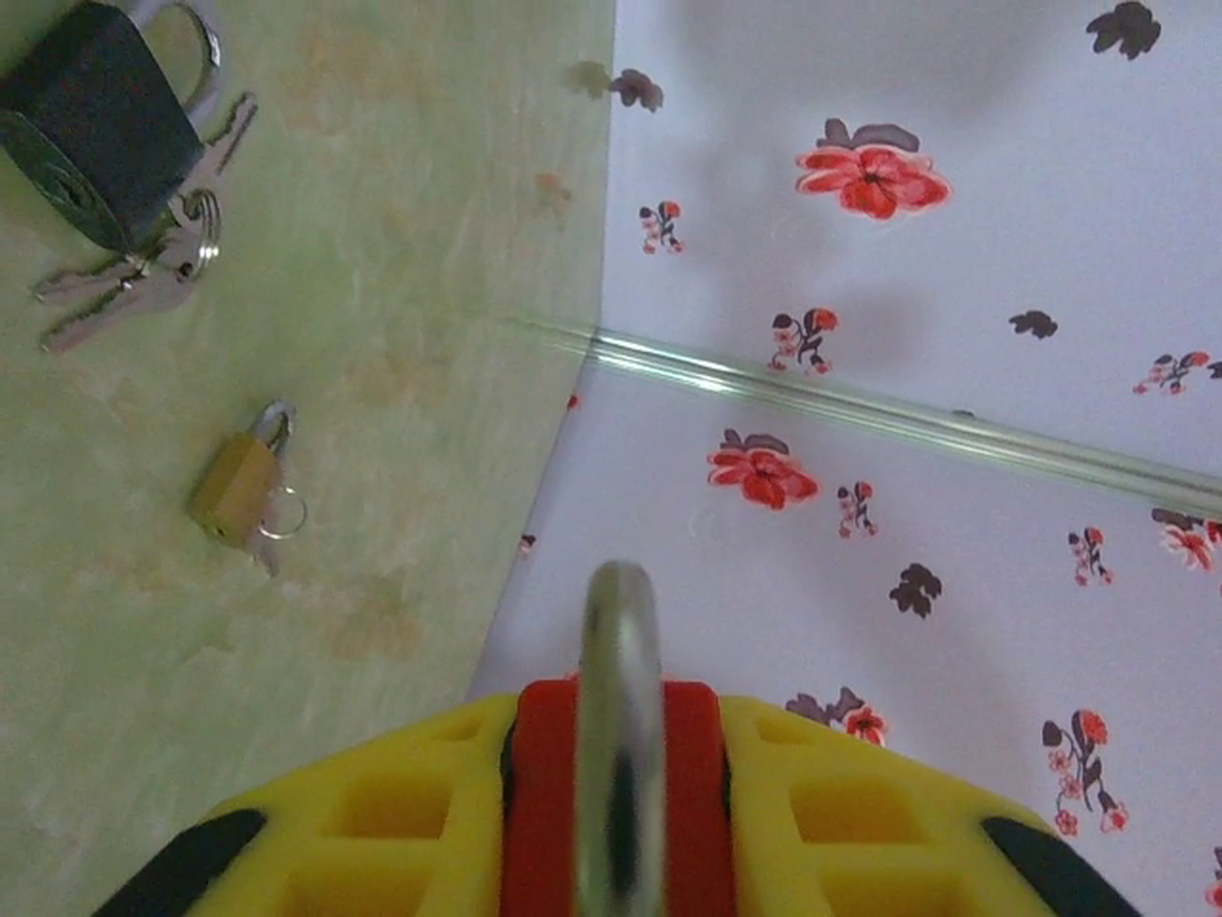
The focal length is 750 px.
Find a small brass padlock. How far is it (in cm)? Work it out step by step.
Pixel: (231, 497)
Edge pixels: (215, 536), (282, 402)
Size in the image = sqrt((282 - 215)**2 + (536 - 402)**2) = 150 px
Real size ~ 4.3 cm
Distance = focal length * real size / size in the image = 750 * 4.3 / 150 = 21.5 cm
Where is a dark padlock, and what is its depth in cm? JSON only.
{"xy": [96, 128], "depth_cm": 12.6}
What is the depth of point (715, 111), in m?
0.579
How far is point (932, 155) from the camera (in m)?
0.562
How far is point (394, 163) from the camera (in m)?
0.261
